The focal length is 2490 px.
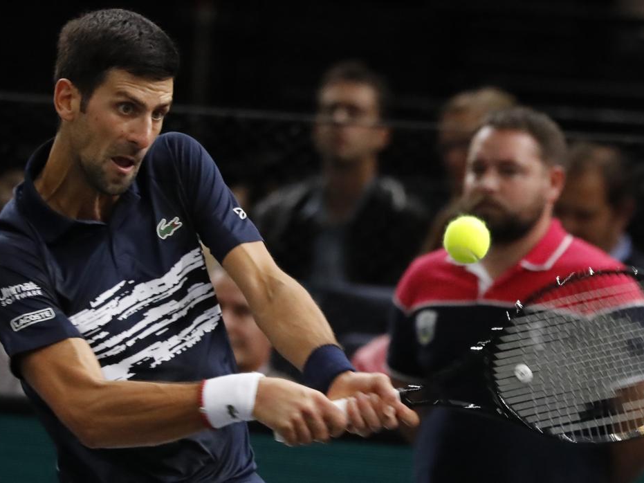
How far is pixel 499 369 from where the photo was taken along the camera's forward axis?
6416 millimetres

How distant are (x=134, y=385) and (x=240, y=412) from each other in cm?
28

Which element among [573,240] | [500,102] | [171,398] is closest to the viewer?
[171,398]

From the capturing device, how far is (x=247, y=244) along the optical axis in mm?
5952

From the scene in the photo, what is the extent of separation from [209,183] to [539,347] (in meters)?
1.20

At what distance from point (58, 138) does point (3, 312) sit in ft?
1.59

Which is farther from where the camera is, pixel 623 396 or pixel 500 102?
pixel 500 102

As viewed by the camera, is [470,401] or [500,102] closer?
[470,401]

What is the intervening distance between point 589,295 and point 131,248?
5.65 ft

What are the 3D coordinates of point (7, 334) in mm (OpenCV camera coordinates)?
(-703, 208, 5567)

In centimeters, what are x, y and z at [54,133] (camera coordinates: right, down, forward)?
(-98, -40, 916)

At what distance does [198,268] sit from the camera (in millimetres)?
5897

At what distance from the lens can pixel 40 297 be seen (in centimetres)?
553

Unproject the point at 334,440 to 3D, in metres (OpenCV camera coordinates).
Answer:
(0.05, 0.72, 9.03)

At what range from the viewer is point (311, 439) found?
5043 millimetres

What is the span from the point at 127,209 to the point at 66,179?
0.16 meters

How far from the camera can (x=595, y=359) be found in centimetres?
669

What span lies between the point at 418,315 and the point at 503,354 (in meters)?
1.44

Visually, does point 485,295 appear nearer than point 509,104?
Yes

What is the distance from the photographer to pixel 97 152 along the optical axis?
5.59 m

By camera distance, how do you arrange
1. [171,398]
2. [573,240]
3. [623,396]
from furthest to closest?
1. [573,240]
2. [623,396]
3. [171,398]

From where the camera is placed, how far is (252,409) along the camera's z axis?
16.7 feet

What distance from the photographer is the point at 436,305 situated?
7.84 metres
